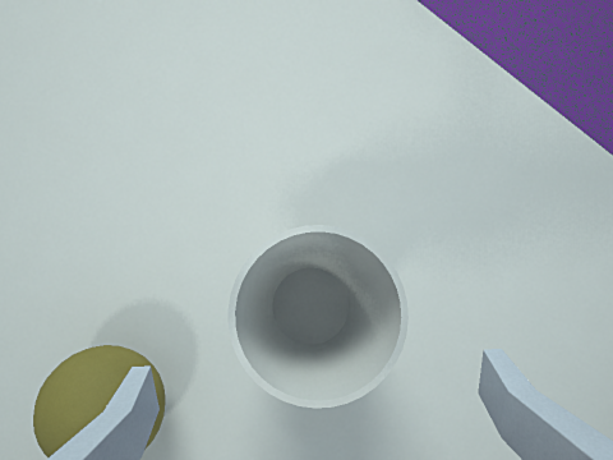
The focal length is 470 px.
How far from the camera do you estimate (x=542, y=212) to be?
0.307m

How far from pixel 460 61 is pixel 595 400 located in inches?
9.21

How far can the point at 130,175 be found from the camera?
0.303 metres

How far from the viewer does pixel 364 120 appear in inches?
12.26

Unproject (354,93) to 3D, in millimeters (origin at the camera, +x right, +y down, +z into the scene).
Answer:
(32, -91, 313)

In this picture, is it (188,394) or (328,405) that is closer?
(328,405)

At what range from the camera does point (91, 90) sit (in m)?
0.309

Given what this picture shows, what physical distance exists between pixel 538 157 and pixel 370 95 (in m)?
0.118

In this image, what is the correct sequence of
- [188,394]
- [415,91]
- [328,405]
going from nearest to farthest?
[328,405], [188,394], [415,91]

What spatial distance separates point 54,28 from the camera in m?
0.313

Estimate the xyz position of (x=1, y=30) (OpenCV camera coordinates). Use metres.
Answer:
(-0.202, -0.132, 0.312)

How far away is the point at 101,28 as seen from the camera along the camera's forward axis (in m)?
0.314

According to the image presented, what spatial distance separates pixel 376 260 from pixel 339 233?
0.067 feet

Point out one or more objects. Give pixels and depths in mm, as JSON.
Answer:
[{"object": "ball", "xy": [86, 394], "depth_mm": 226}]

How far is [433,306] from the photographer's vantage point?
29.8 cm

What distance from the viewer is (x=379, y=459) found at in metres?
0.285

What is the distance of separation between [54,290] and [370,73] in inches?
9.70

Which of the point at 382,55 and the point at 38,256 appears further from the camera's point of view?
the point at 382,55
